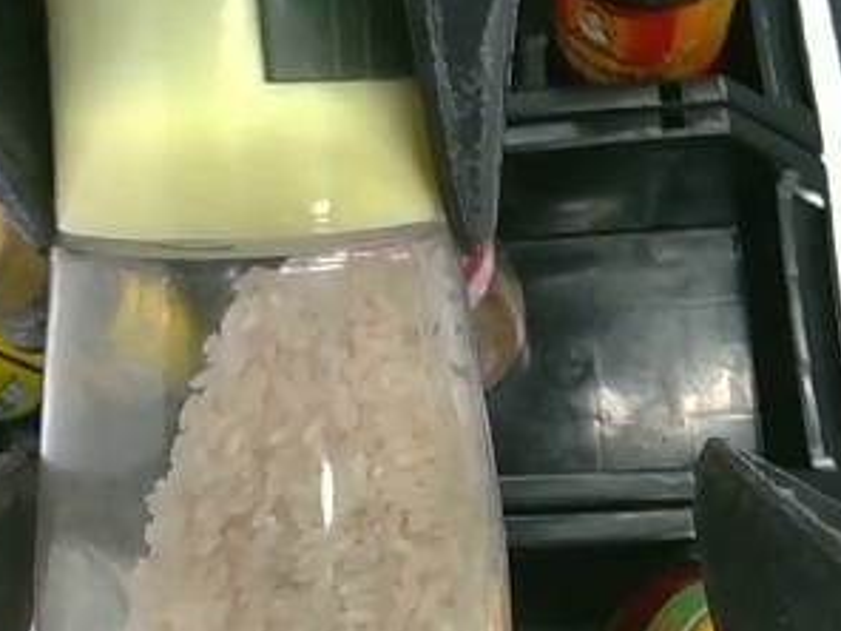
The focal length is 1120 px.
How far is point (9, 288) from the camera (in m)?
0.286
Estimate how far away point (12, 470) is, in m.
0.137
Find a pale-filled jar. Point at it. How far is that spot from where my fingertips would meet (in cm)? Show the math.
Where the fingertips would meet: pixel (370, 479), depth ≈ 14.9 cm
Pale-filled jar: pixel (274, 606), depth ≈ 12.3 cm
Ahead = object depth − fingertip depth = 12.3 − 14.9 = -2.6 cm
Right of the fingertips ≈ -1.0 cm
Down from the fingertips ≈ 1.1 cm
Total distance = √(ahead² + right² + down²) = √((-2.6)² + (-1.0)² + 1.1²) = 3.0 cm
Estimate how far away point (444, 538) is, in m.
0.131
